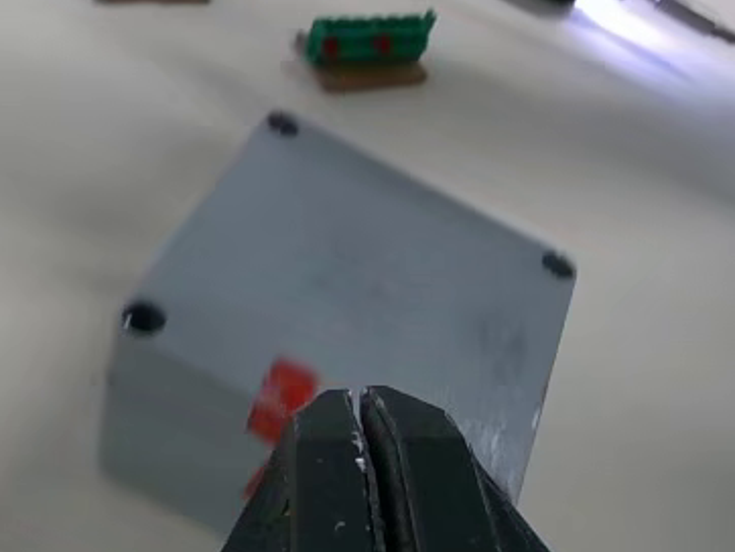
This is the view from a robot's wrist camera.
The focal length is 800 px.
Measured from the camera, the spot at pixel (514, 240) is 0.170 meters away.
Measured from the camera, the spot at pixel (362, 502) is 0.068 meters away.
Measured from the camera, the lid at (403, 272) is 0.153 meters away.
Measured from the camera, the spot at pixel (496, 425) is 0.145 meters away.
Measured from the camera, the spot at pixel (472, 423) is 0.145 meters away.
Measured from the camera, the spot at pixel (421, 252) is 0.158 meters away.
